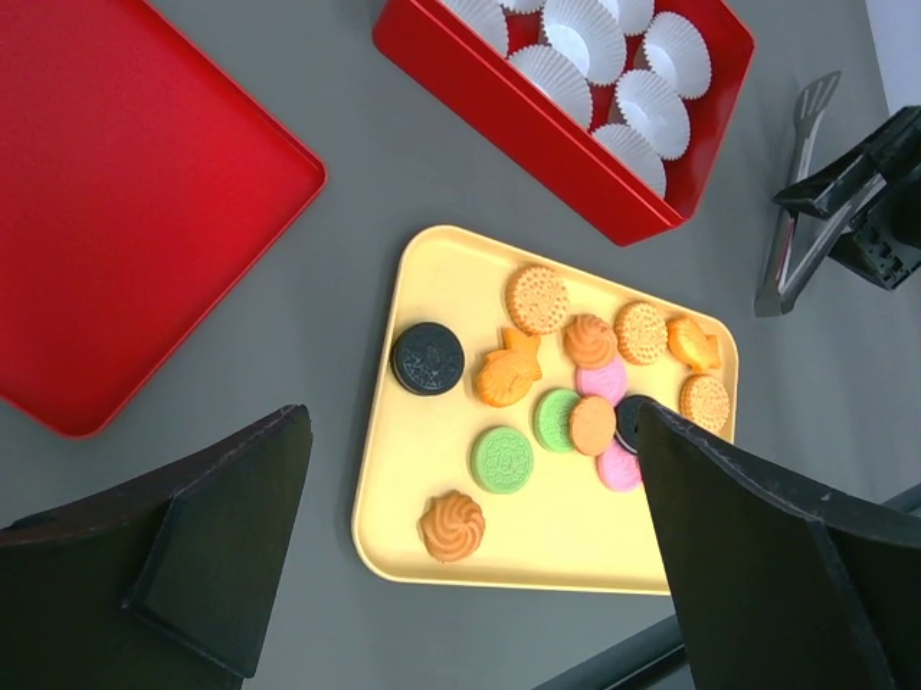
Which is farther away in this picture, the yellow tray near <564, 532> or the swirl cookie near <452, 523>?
The yellow tray

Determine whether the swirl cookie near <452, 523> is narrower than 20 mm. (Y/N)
N

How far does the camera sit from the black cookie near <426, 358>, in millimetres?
~344 mm

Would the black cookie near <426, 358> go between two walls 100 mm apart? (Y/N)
Y

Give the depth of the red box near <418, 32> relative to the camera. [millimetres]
~338 mm

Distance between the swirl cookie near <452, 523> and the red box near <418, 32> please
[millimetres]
~299 mm

